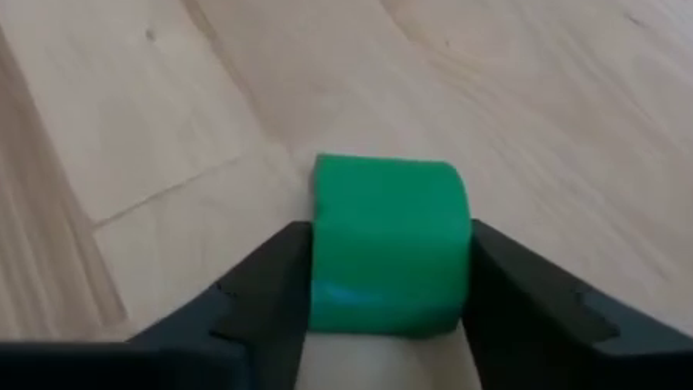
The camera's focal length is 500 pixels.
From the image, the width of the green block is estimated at 3 centimeters.
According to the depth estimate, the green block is 10 centimeters from the camera.
